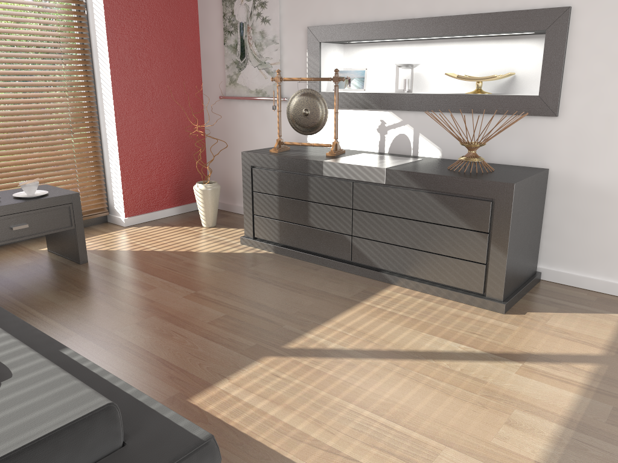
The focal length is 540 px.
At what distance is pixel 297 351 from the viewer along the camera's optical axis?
2.14 metres

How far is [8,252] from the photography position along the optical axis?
3.35 metres

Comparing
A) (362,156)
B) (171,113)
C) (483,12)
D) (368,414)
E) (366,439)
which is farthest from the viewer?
(171,113)

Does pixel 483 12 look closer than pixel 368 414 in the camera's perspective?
No

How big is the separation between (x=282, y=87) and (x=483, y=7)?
1.47m

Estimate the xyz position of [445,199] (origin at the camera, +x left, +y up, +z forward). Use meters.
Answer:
(-0.65, 0.15, 2.55)

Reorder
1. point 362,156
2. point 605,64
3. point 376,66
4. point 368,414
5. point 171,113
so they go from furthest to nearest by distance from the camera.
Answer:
point 171,113 → point 376,66 → point 362,156 → point 605,64 → point 368,414

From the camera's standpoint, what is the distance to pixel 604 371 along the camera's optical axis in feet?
6.50

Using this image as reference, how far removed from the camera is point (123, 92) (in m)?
3.75

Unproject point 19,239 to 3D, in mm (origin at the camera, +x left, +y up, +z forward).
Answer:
(1540, -43, 2841)

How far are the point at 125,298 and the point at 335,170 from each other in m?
1.27

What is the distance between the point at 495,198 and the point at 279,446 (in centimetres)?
145

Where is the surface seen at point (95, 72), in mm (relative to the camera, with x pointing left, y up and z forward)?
(1500, 1118, 3764)

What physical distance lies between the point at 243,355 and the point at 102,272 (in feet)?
4.27

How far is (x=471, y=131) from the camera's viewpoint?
2.97 meters

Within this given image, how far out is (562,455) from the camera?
1.54m

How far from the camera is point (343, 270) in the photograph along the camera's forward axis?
301 cm

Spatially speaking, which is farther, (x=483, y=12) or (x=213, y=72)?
(x=213, y=72)

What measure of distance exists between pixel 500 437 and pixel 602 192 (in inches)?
60.9

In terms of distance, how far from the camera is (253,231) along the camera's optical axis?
3.45 m

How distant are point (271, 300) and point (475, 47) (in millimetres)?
1874

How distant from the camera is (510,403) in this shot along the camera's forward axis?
5.88 feet

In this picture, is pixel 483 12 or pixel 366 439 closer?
pixel 366 439
